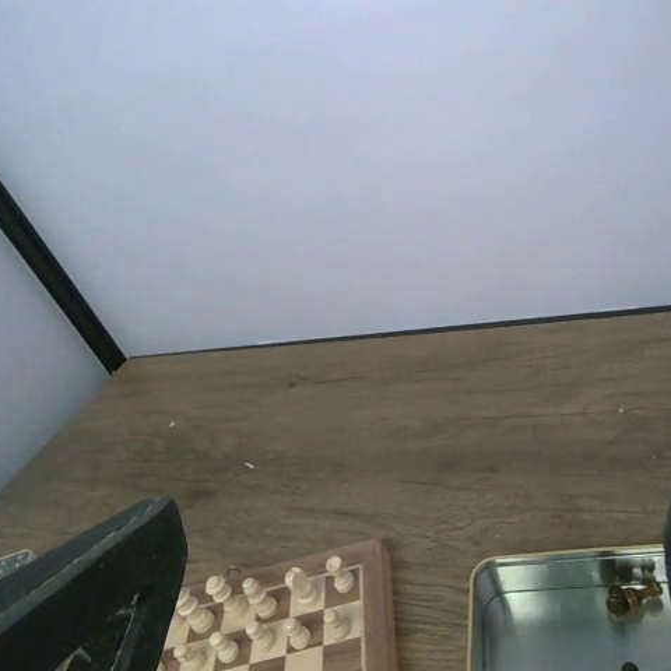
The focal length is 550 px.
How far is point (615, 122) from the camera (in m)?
0.59
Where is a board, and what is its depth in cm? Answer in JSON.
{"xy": [366, 649], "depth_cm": 40.8}
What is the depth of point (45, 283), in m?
0.89
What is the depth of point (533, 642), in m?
0.40
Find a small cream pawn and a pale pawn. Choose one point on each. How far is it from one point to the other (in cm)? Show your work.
Small cream pawn: pixel (264, 604), depth ≈ 45.7 cm
Pale pawn: pixel (336, 569), depth ≈ 45.6 cm
Gap in the image plane ≈ 6.8 cm
Depth gap = 45.7 - 45.6 = 0.1 cm
Total distance = sqrt(gap in the image plane^2 + depth gap^2) = sqrt(6.8^2 + 0.1^2) = 6.8 cm
